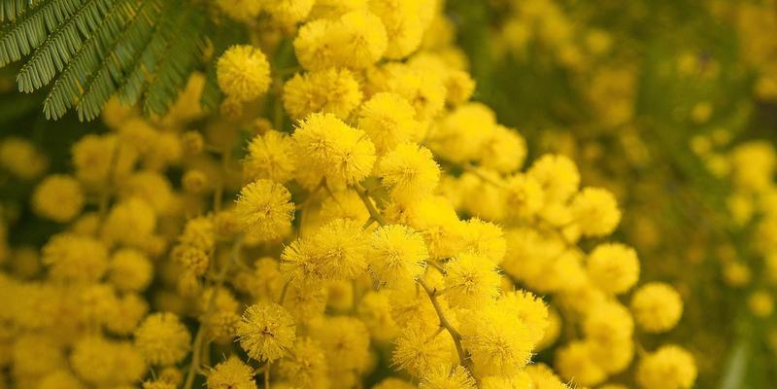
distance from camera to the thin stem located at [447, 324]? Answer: 21.6cm
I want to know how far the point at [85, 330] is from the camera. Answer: 26.1cm
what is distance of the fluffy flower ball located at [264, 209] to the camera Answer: 22.2cm
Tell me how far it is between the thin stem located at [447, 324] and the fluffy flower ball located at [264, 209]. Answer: 4.0cm
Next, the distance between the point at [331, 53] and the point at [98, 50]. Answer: 4.6cm
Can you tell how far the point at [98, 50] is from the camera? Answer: 23.4cm
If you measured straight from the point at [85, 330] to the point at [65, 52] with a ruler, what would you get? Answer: 6.6cm
